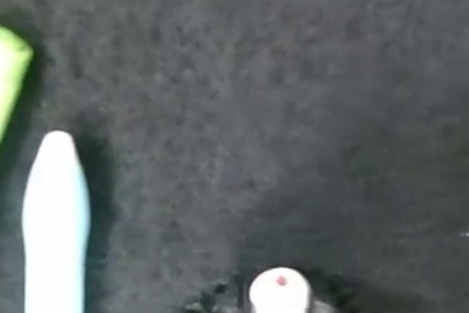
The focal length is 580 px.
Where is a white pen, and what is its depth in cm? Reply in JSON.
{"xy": [57, 196], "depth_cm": 10.7}
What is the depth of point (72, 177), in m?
0.106
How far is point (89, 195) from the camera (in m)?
0.115
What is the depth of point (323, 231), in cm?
11.3
